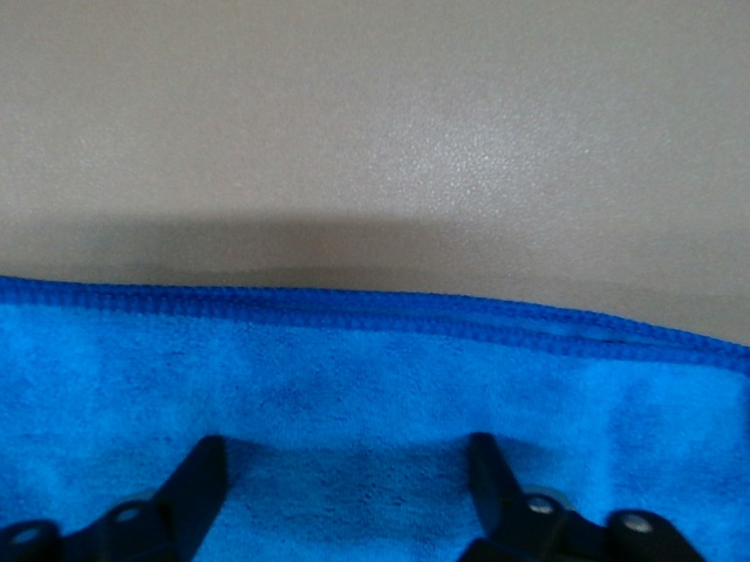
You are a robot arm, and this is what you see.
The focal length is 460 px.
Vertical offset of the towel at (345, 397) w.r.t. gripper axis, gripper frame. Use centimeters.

up: 2.8

